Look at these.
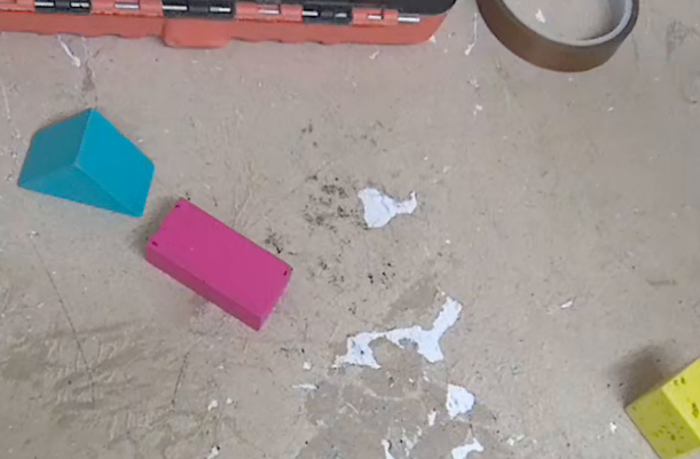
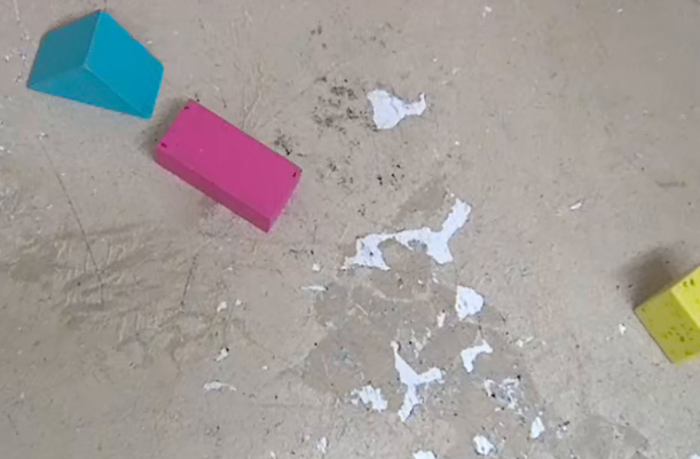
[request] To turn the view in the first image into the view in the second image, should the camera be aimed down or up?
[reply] down
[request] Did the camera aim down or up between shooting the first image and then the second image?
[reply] down
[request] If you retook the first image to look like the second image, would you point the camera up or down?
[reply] down
